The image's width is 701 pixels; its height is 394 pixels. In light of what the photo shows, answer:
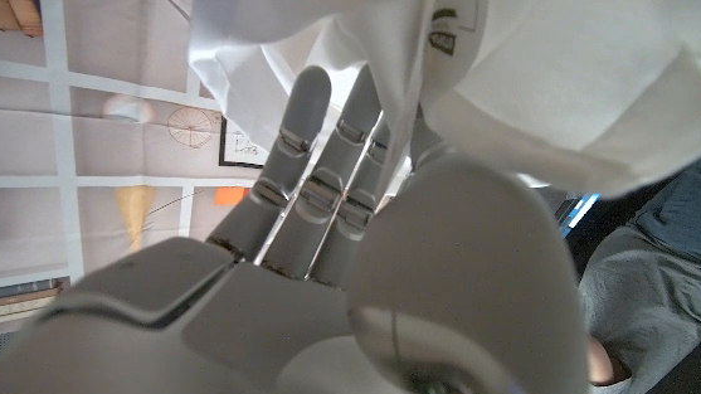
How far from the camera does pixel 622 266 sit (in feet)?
2.56

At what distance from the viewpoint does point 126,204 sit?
482 millimetres

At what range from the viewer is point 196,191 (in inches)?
21.29

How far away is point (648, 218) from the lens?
2.423 ft

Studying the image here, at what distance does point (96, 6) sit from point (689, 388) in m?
1.41

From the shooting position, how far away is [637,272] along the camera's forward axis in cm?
74.4

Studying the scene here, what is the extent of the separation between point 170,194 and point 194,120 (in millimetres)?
136

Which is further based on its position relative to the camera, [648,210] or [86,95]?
[648,210]

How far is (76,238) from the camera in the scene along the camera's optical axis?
0.46 meters

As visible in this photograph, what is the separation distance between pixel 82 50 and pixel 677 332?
4.294 feet

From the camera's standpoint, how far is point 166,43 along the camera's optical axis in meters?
0.42

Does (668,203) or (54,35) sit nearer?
(54,35)

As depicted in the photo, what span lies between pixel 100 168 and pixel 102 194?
0.141ft

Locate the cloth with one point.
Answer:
(553, 67)

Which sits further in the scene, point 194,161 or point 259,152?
point 259,152

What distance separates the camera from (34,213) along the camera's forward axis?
0.42 metres

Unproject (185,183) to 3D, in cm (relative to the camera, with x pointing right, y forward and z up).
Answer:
(-30.2, 52.1, 2.2)

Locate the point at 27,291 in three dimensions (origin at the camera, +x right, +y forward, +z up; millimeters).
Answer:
(-526, 458, -143)
